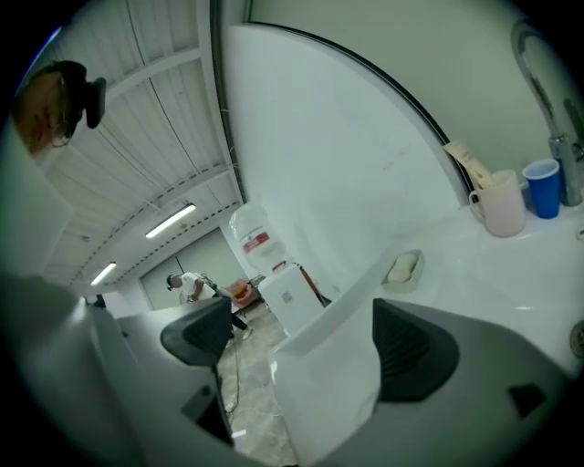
> Estimate the camera's range to the spot at pixel (354,237). Give it in m. Answer in a sentence.
That's 0.645 m.
> How far is the spot at pixel (318,159) from me, looking through this camera? Give it in m. Tell me briefly.
0.589 m, roughly.
> Does the spot at pixel (296,338) fall at a range of less than 0.6 m from the camera? Answer yes or no.
yes
> camera-to-spot at pixel (380,238) minus camera-to-spot at pixel (420,207)? Give it in m. Tell me briefly.
Something like 0.190 m.
